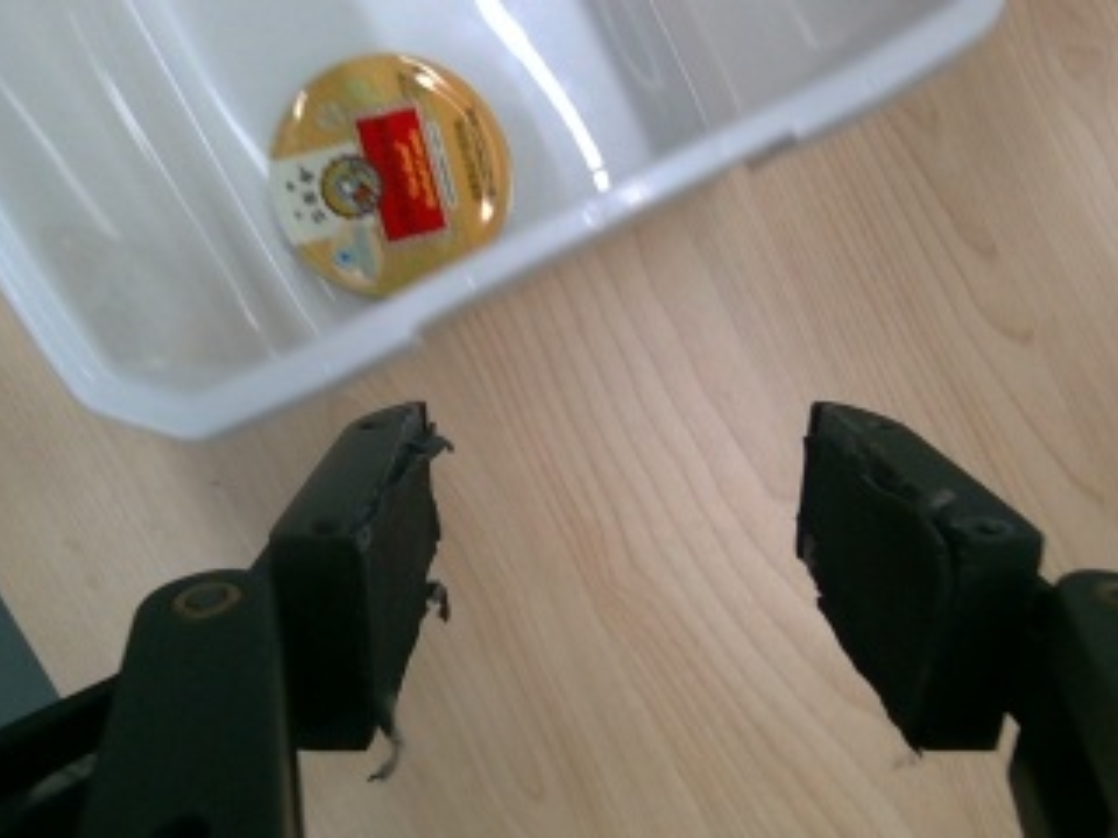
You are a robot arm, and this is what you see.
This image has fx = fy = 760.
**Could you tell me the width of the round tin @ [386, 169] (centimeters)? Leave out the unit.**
6.9

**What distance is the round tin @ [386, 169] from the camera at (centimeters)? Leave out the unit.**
21.9

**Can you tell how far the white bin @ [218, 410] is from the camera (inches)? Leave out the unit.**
9.5

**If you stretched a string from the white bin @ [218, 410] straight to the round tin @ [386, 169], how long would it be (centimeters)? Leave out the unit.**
9.4

